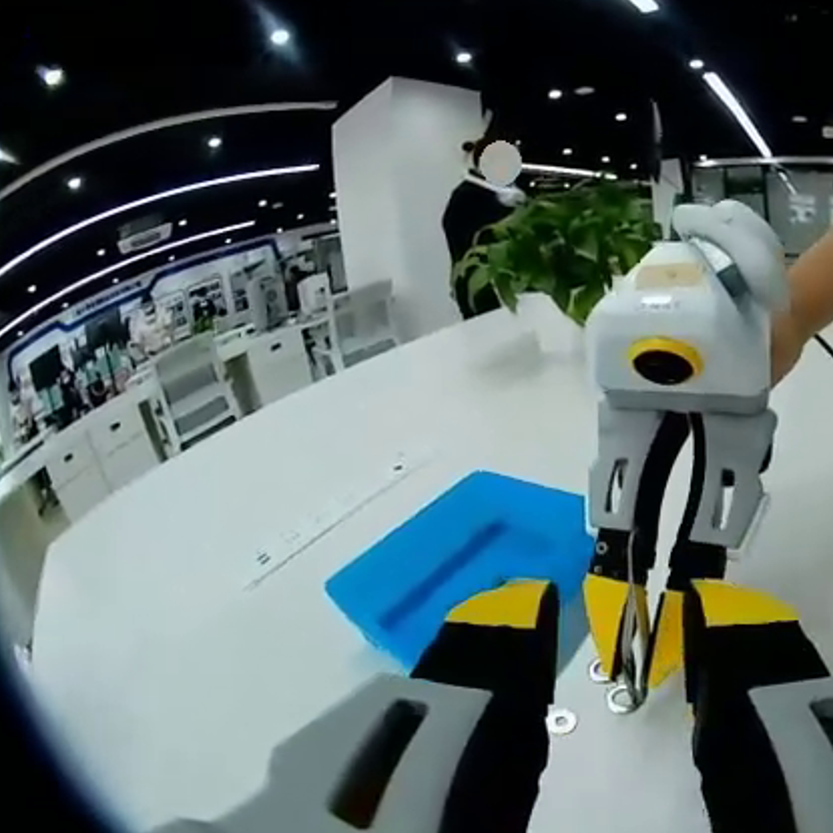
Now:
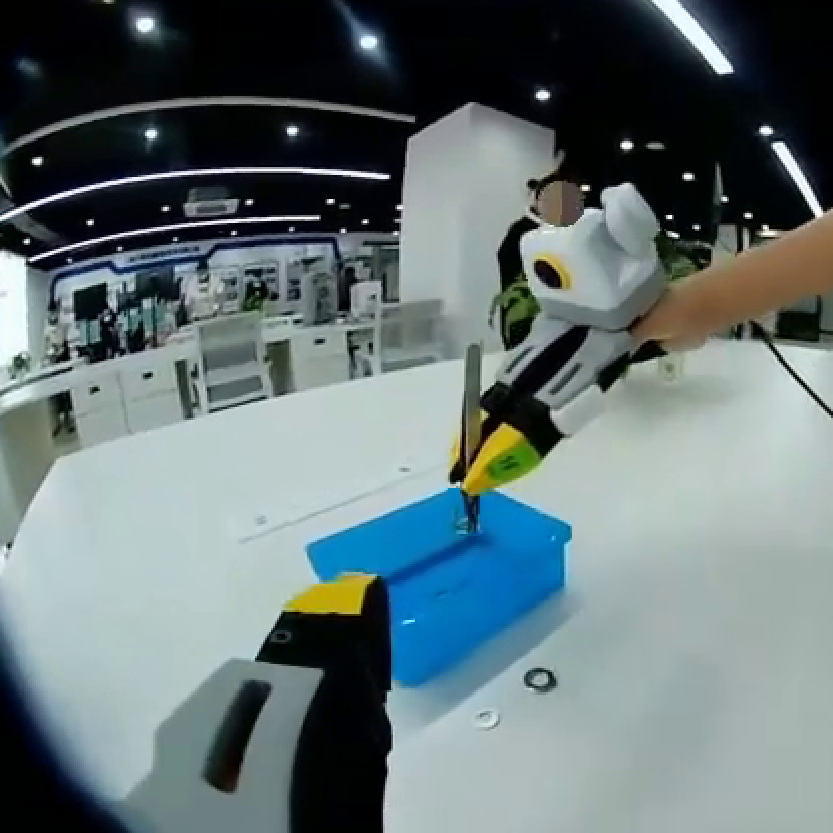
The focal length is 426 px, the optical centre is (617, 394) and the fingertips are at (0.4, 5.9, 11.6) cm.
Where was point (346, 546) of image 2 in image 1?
[366, 571]
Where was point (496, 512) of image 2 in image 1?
[511, 496]
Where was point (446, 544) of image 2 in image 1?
[467, 541]
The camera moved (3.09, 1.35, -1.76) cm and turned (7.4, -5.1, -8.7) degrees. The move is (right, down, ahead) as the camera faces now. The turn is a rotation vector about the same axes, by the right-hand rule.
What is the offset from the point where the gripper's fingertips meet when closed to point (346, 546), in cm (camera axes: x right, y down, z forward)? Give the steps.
Match in image 1: (366, 571)
Lens distortion: too large to triangulate
Depth ≈ 25.2 cm
Right of the camera ≈ -19.9 cm
Down from the camera ≈ 11.2 cm
From the fingertips = (right, down, depth) - fingertips = (-19.9, 11.2, 25.2) - (0.4, 5.9, 11.6) = (-20.3, 5.3, 13.6) cm
Would the fingertips close on that exact spot? no
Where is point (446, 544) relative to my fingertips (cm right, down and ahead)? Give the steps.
Match in image 1: (467, 541)
Lens distortion: too large to triangulate
Depth ≈ 32.7 cm
Right of the camera ≈ -14.6 cm
Down from the camera ≈ 12.9 cm
From the fingertips = (right, down, depth) - fingertips = (-14.6, 12.9, 32.7) - (0.4, 5.9, 11.6) = (-15.0, 7.0, 21.1) cm
Would the fingertips close on that exact spot? no
